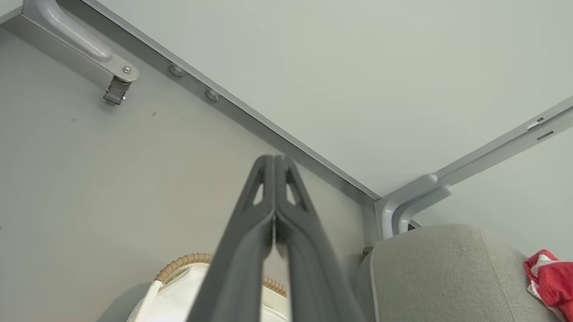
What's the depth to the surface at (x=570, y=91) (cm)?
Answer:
Approximately 64.8 cm
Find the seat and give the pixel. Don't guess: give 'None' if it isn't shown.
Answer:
(x=452, y=306)
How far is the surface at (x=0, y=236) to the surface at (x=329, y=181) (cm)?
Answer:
Approximately 75.1 cm
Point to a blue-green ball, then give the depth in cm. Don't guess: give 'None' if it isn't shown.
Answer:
None
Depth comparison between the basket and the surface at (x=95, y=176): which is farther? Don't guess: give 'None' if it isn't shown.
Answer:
The surface at (x=95, y=176)
